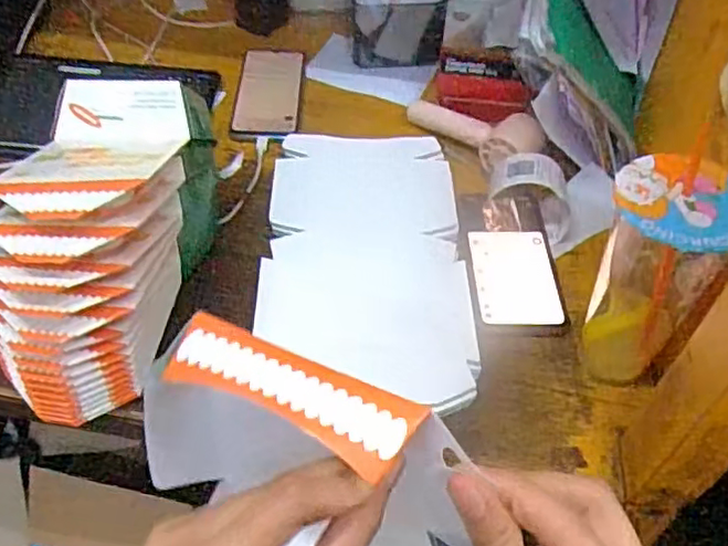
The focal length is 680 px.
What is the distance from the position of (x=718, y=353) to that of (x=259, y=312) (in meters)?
0.34

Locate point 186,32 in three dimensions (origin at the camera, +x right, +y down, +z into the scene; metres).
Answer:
(-0.227, -0.306, 0.864)

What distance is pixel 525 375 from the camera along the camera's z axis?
0.56 m

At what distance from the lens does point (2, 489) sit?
1033mm

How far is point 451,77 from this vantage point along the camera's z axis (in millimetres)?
746

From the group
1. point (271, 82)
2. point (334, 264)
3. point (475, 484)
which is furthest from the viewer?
point (271, 82)

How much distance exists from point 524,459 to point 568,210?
263 millimetres

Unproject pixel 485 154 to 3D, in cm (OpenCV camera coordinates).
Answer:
(12.4, -12.2, 70.3)

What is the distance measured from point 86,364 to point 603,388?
395mm

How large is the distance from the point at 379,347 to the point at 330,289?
7.3 cm

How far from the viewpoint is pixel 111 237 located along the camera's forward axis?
17.18 inches

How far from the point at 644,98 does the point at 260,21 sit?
18.75 inches

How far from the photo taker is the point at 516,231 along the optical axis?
0.65 metres

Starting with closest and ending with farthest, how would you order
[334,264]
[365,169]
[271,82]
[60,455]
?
[334,264] → [365,169] → [271,82] → [60,455]

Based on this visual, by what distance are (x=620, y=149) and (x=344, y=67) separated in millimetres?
338

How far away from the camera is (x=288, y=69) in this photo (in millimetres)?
812

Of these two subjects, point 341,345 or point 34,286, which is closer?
point 34,286

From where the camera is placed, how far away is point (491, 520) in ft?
0.80

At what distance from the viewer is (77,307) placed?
1.479 feet

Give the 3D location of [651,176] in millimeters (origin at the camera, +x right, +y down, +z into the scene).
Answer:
(189, -64, 455)

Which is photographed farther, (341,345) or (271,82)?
(271,82)

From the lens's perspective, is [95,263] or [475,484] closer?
[475,484]

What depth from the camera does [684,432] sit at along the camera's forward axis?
423 millimetres
